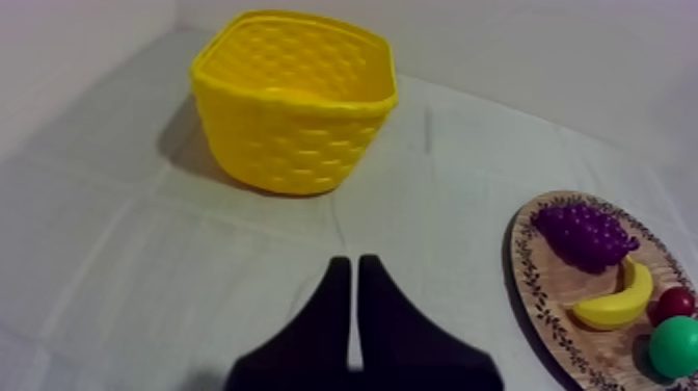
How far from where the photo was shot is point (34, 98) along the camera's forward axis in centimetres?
38.1

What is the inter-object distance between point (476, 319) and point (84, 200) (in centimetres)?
39.3

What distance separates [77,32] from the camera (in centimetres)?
42.3

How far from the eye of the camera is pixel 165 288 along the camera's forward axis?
0.296m

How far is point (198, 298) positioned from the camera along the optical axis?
11.64 inches

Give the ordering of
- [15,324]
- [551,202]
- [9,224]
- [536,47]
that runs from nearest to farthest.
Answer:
[15,324]
[9,224]
[551,202]
[536,47]

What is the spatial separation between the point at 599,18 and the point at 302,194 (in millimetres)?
591

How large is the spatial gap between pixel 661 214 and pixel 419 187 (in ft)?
1.567

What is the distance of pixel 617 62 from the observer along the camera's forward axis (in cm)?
58.9

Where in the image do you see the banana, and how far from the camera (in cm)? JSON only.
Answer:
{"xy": [618, 302], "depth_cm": 33.3}

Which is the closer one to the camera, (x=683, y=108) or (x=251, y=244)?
(x=251, y=244)

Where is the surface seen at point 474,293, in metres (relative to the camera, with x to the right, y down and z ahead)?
(0.118, 0.089, 0.357)

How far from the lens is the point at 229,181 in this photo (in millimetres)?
404

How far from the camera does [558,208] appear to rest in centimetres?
42.3

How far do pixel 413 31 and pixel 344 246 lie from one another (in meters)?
0.423

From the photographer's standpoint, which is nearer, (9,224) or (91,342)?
(91,342)

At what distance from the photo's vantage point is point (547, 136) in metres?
0.632

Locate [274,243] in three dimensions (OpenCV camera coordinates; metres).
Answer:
(-0.067, 0.041, 0.357)
